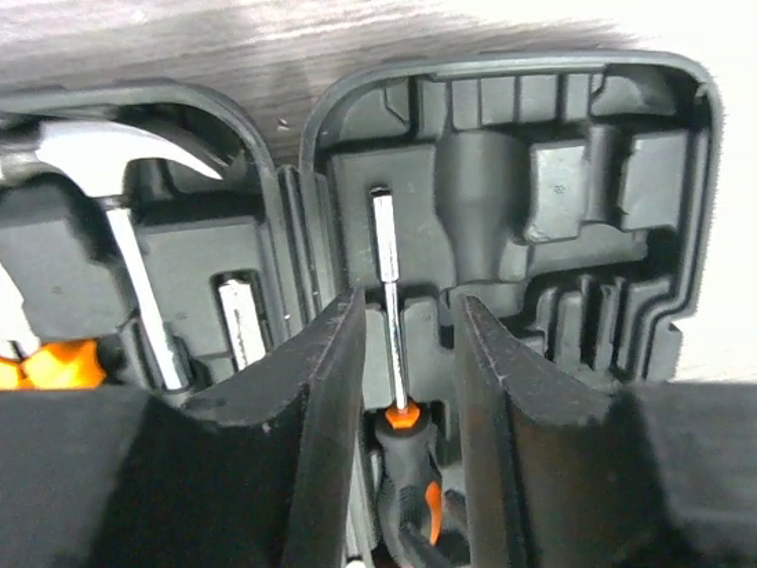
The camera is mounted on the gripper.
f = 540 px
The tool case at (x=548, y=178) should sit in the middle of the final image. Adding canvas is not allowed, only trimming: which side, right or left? left
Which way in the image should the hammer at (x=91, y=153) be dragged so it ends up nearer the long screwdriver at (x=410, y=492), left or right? right
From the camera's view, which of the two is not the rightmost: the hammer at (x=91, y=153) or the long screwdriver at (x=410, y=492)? the hammer
